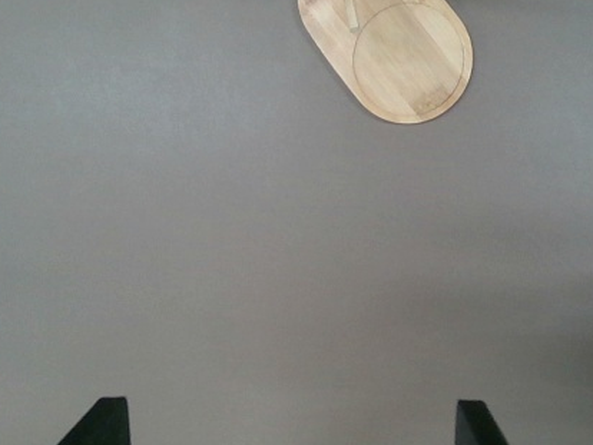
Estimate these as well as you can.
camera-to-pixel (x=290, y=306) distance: 650mm
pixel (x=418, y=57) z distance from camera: 593mm
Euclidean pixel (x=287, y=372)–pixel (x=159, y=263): 197mm
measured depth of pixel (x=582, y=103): 593mm
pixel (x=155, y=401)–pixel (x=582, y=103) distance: 603mm
